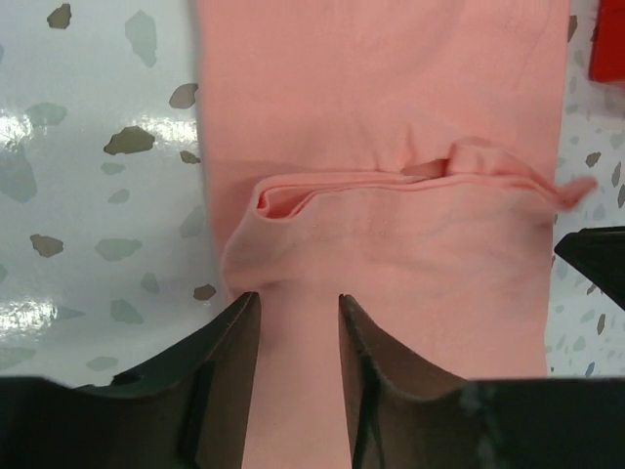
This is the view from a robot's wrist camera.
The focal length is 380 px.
how far away is point x=370, y=250 from point x=38, y=239
Answer in cm. Number only.
=> 14.5
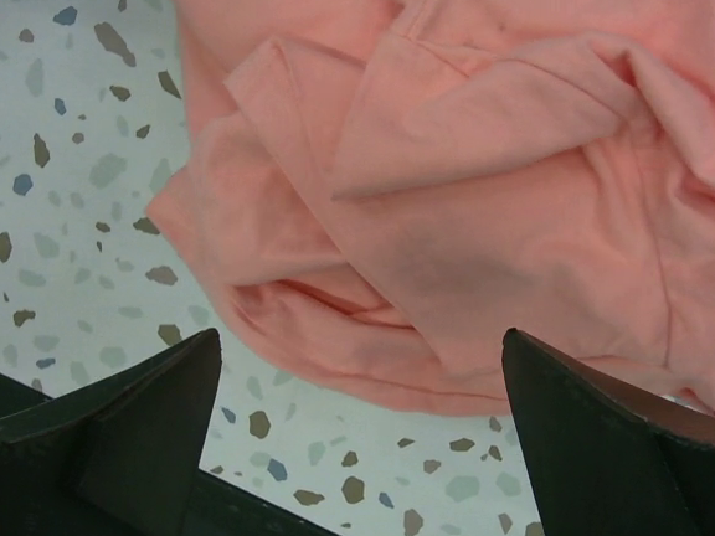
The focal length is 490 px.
how far away is point x=310, y=231 from point x=582, y=228
Answer in cm. Number only.
=> 11.5
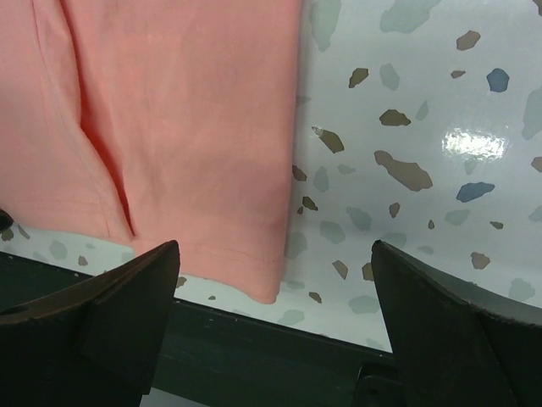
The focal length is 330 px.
how far away is point x=261, y=147 from point x=345, y=207
Answer in cm. Number only.
=> 5.5
